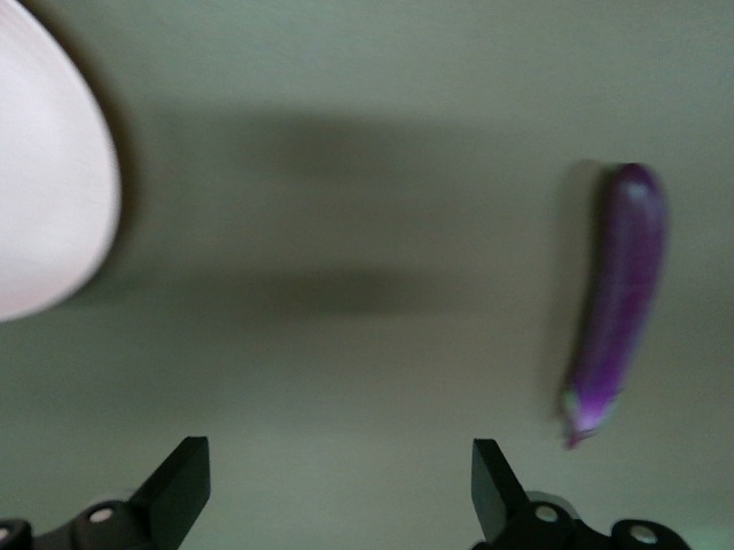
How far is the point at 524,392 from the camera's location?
1.231ft

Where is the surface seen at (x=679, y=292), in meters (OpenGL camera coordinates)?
(0.244, -0.010, -0.347)

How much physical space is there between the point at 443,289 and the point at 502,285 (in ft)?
0.147

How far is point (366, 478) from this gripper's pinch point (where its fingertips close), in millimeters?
260

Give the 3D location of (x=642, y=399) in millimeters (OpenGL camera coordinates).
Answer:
(243, -107, -394)

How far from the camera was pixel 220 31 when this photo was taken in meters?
0.234

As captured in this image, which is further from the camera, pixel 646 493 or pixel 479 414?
pixel 646 493

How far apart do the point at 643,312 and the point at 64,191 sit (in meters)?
0.386

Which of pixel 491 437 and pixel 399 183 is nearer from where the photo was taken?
pixel 399 183

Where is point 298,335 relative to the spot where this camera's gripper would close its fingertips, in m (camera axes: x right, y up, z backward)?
(-0.042, 0.022, -0.159)

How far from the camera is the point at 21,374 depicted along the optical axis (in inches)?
12.23

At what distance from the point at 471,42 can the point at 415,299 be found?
0.547 feet

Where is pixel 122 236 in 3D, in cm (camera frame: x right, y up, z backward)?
(-15.5, 2.7, -27.6)

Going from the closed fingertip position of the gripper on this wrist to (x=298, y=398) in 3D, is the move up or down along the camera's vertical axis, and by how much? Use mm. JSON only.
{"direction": "down", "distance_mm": 30}

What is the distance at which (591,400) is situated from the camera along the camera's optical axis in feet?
1.152

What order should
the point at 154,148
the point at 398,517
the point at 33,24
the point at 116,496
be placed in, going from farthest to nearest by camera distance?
the point at 398,517, the point at 116,496, the point at 154,148, the point at 33,24

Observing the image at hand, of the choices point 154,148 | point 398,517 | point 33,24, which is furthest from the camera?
point 398,517

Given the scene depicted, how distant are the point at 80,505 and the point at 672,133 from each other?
0.531 meters

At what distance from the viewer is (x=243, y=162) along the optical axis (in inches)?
10.44

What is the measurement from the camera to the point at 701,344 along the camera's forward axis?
1.227 ft

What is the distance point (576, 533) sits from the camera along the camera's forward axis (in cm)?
9.9

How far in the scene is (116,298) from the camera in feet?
0.964

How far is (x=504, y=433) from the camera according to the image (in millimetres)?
394

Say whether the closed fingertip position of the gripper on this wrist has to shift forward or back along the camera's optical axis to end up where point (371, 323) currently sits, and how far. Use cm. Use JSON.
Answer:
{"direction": "forward", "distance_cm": 16.2}

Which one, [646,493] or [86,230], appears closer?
[86,230]

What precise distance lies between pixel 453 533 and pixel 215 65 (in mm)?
460

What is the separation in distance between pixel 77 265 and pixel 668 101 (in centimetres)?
37.8
